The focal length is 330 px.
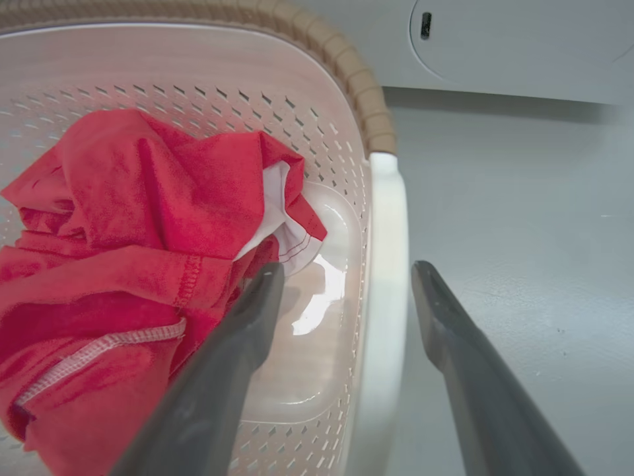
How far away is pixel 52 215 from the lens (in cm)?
18.9

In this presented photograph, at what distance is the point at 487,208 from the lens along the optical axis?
0.233 metres

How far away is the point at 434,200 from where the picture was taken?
24.9 centimetres

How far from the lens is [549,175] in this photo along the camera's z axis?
0.724ft

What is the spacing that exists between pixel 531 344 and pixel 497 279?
0.167 ft

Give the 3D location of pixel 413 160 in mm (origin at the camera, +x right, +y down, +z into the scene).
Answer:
(78, -62, 259)

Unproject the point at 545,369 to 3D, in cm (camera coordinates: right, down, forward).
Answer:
(16.0, 9.2, 20.0)

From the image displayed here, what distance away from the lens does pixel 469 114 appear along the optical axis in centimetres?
24.9

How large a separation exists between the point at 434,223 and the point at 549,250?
0.084 meters

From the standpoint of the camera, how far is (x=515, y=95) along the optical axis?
0.238 metres

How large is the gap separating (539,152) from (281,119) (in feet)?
0.624

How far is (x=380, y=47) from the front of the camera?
21.7cm

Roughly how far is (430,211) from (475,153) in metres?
0.057

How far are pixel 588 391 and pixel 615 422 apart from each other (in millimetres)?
26

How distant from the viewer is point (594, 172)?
0.690 feet

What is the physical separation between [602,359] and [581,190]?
0.396ft

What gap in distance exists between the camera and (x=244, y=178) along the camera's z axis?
159mm

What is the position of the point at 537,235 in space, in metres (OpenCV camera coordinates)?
(0.160, -0.003, 0.217)
